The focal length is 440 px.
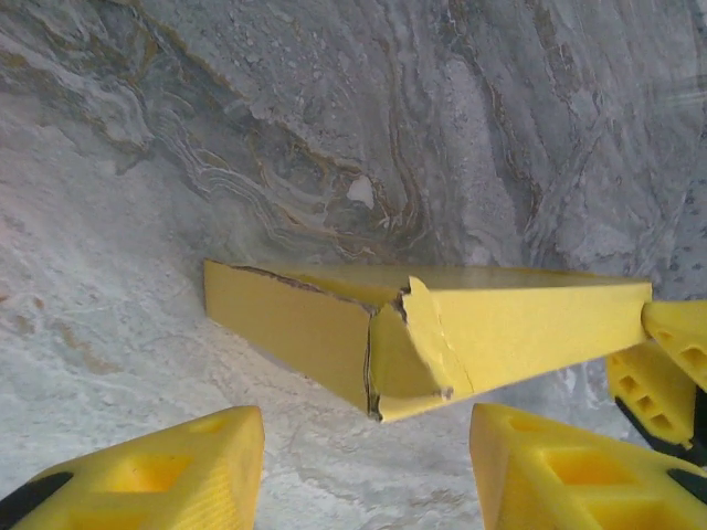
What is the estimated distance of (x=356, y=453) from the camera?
0.972 ft

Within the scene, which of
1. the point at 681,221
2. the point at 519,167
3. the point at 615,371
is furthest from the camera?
the point at 681,221

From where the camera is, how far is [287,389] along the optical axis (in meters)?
0.256

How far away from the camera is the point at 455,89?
1.017ft

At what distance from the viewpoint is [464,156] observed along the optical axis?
12.81 inches

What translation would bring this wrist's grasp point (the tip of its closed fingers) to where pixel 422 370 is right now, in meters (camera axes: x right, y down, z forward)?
(0.014, -0.009, 0.015)

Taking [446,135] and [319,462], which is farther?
[446,135]

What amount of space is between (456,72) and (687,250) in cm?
62.3

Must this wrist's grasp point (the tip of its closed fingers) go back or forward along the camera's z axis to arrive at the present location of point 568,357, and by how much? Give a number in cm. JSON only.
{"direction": "forward", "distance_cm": 8.1}

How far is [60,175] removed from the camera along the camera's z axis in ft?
0.573

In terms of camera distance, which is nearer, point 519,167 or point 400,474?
point 400,474

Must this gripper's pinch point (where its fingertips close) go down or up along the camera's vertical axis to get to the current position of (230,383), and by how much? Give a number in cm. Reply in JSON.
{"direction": "down", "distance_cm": 2.9}

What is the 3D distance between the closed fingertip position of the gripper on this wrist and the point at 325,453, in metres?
0.207

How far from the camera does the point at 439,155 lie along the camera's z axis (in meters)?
0.308

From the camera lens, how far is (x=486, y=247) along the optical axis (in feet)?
1.170

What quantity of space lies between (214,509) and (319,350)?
71mm

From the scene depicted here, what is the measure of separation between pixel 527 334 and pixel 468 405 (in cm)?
24.0

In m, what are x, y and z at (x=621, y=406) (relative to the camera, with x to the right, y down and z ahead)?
(0.154, 0.083, 0.251)

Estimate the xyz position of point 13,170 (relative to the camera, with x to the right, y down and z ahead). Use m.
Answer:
(-0.133, -0.037, 0.166)

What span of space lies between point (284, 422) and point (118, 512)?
208 millimetres

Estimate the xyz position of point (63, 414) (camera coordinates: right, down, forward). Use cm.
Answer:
(-12.9, 6.5, 18.7)

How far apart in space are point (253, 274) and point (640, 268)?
0.577 meters

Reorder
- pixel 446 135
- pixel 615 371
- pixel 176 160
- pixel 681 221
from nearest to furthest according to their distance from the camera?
pixel 176 160, pixel 615 371, pixel 446 135, pixel 681 221

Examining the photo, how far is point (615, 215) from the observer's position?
502mm

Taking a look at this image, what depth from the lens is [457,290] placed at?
0.428 ft

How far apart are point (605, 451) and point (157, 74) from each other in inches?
8.36

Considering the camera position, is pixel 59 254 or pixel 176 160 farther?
pixel 176 160
